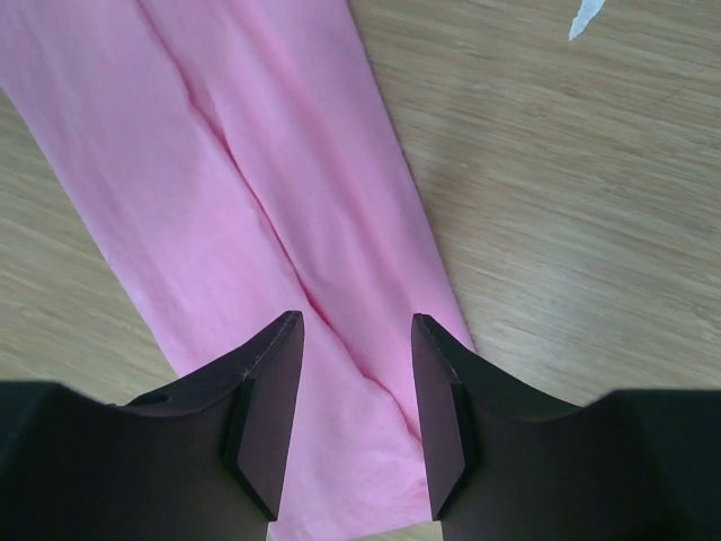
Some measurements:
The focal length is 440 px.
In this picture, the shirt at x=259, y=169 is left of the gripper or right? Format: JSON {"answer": "left"}
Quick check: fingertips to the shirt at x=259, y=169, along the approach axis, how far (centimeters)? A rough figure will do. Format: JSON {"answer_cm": 14}
